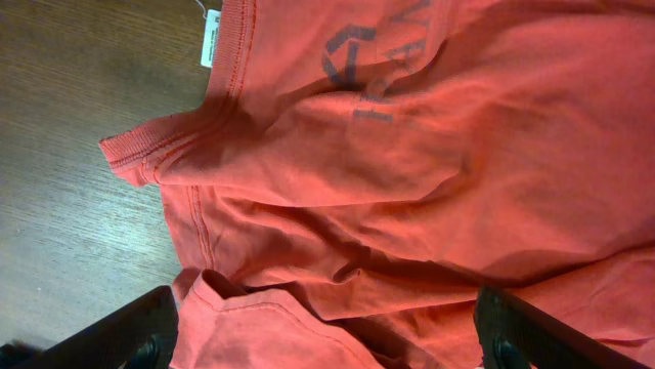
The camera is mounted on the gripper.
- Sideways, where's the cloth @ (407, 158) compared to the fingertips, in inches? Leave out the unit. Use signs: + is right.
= 1.8
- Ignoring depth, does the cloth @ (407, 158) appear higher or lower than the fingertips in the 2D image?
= higher
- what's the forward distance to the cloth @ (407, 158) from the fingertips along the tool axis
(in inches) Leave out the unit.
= 4.3
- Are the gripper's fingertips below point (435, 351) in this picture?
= no
